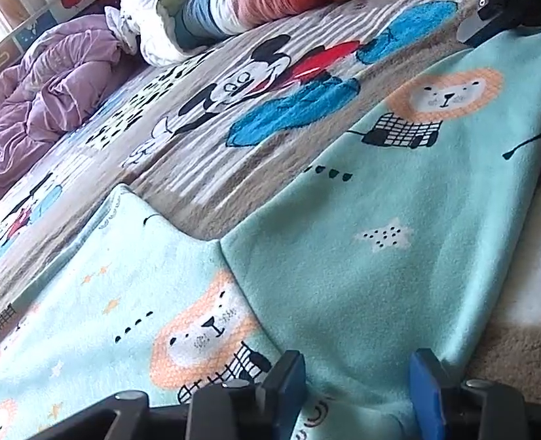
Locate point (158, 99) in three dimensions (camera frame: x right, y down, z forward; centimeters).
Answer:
(-18.1, -18.9, 74.1)

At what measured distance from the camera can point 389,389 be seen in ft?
0.44

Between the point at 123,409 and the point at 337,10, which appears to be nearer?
the point at 123,409

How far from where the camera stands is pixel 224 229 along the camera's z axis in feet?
0.87

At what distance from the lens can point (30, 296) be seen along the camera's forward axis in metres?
0.37

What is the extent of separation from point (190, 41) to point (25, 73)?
0.84 m

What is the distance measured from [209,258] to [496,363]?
14.3 centimetres

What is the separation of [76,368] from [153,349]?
65 mm

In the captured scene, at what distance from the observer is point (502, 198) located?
0.522 feet

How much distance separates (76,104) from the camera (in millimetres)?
1244

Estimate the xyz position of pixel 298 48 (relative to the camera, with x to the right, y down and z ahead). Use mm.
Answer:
(26, -185, 503)

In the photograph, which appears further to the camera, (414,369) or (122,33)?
(122,33)

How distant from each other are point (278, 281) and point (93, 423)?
0.12m

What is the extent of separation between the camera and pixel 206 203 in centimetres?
30.7

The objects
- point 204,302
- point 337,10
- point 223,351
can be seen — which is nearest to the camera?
point 223,351

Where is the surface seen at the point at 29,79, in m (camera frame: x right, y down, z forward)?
(-0.776, -0.445, 1.367)

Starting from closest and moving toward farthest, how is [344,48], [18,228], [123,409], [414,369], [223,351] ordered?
[123,409], [414,369], [223,351], [344,48], [18,228]

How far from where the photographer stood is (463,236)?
16.0cm

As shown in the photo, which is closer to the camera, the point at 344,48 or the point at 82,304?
the point at 82,304

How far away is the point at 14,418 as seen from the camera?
0.805 ft

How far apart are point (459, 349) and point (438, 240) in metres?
0.05

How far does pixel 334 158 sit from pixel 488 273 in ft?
0.35

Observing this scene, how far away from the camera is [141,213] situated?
0.33m
